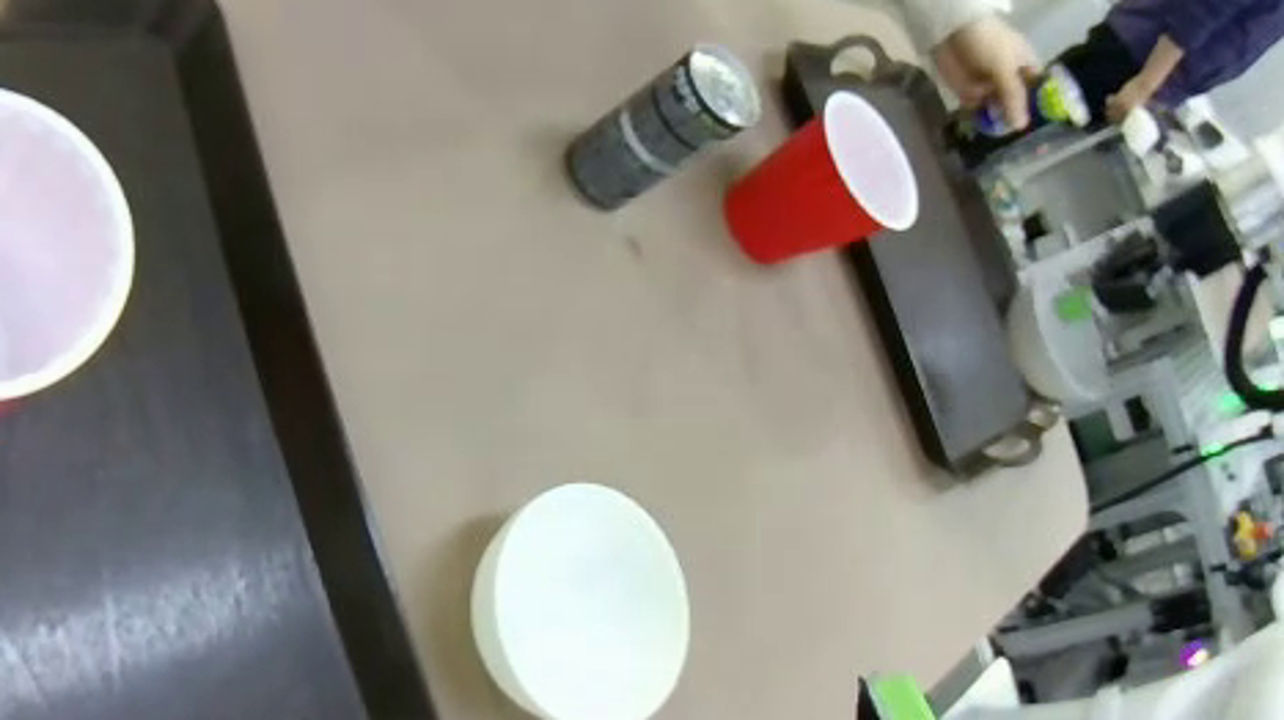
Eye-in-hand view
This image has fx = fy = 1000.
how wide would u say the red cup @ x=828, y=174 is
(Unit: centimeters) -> 8.1 centimeters
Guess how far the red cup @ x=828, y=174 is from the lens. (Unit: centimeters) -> It's roughly 59.3 centimeters from the lens.
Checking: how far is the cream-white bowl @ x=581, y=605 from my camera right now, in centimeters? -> Maybe 43.5 centimeters.
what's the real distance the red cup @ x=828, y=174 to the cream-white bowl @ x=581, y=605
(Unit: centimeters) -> Close to 31.5 centimeters.
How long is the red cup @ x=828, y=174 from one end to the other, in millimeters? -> Best guess, 131 millimeters.
